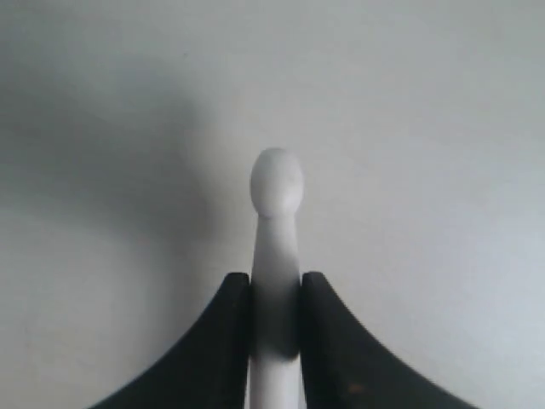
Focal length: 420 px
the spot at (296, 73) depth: 13 cm
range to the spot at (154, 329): 15 cm
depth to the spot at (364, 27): 13 cm
